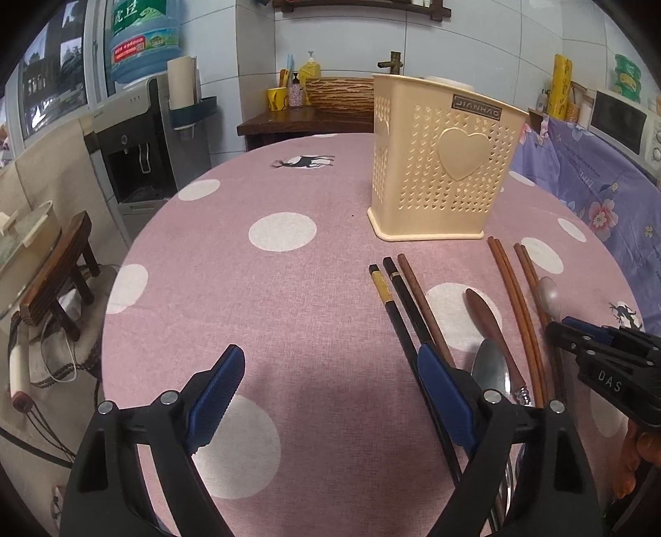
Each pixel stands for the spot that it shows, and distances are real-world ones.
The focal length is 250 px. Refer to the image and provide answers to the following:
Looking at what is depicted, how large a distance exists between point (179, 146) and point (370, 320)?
2.708 feet

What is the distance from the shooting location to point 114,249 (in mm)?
715

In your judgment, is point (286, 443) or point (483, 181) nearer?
point (286, 443)

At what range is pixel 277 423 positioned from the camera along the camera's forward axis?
12.7cm

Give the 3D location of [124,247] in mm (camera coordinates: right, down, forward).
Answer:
(-846, -122, 778)

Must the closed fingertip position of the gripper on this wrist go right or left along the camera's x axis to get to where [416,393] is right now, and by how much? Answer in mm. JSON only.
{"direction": "right", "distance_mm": 53}

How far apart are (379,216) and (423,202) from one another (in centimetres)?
4.6

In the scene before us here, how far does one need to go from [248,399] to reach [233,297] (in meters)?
0.086

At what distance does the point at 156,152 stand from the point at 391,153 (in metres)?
0.744

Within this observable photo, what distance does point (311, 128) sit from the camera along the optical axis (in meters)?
0.693

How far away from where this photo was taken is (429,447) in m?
0.114

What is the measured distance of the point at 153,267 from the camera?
21.6 centimetres

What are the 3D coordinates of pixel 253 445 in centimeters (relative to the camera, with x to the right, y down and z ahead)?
(-4.4, 9.5, 11.5)

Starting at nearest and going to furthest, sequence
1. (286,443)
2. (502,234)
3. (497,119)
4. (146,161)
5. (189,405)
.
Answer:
(189,405) < (286,443) < (497,119) < (502,234) < (146,161)

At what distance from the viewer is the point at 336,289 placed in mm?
199

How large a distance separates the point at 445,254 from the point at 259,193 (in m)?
0.243

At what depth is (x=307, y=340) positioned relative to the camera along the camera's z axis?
0.547ft

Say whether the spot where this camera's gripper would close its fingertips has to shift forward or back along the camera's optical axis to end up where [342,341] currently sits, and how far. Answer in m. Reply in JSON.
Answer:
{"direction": "forward", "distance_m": 0.036}

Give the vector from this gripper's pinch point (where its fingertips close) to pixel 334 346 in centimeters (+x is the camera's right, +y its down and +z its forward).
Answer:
(0.2, 1.1, 3.3)

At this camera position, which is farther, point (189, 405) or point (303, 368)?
point (303, 368)

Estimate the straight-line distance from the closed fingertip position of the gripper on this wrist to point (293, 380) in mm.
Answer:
41

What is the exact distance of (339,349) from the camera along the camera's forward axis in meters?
0.163

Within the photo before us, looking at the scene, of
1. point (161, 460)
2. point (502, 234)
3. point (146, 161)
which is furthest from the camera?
point (146, 161)

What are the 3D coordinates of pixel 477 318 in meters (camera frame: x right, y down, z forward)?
(0.112, 0.032, 0.170)

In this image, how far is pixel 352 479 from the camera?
10.4 cm

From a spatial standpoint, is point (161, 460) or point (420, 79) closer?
point (161, 460)

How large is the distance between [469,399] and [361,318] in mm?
115
